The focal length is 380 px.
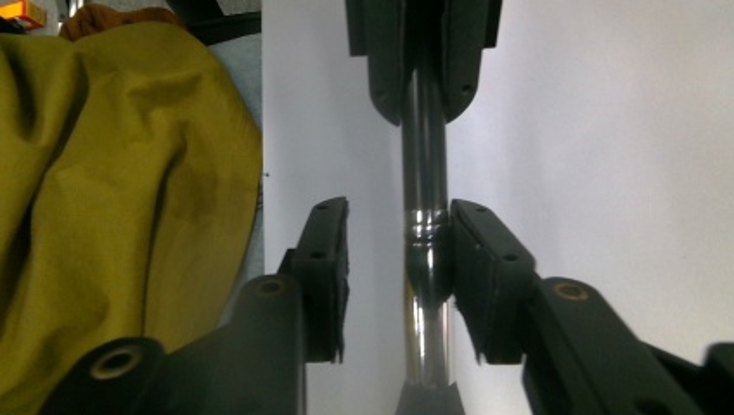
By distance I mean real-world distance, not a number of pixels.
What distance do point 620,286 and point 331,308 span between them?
13.6 centimetres

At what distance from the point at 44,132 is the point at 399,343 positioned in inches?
9.77

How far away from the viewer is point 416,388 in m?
0.085

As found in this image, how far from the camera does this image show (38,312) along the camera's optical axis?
8.23 inches

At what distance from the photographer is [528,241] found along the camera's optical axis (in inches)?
6.31

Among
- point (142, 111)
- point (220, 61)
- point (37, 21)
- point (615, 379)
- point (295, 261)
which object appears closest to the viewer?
point (615, 379)

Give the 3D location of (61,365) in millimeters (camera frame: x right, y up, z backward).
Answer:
(-180, -95, -221)

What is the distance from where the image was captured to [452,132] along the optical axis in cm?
17.2

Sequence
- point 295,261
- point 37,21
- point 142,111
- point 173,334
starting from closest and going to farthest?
point 295,261
point 173,334
point 142,111
point 37,21

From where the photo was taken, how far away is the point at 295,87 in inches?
7.40

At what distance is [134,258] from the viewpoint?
0.722 feet

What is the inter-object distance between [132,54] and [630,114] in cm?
35.5

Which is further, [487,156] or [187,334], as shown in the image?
[187,334]

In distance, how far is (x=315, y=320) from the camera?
2.86 inches

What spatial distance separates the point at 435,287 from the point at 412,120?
3.8cm

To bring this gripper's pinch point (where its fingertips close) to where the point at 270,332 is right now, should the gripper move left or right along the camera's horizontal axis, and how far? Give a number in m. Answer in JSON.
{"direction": "left", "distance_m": 0.024}

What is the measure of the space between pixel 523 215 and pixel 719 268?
0.075 metres

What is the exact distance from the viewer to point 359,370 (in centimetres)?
16.7

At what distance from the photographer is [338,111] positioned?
0.182 meters

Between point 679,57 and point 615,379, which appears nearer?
point 615,379

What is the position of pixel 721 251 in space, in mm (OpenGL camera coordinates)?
(139, -18, -147)

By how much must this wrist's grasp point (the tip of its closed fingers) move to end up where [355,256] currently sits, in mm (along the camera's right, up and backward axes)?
(-14, -17, -61)

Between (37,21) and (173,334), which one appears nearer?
(173,334)

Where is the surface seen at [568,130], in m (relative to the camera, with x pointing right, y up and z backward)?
(0.088, 0.033, -0.162)

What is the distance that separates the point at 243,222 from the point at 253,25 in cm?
23.3

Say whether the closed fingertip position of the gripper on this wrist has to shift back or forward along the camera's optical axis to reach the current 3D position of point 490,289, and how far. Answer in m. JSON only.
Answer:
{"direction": "back", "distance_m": 0.043}

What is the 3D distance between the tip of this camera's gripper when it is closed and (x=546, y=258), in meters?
0.083
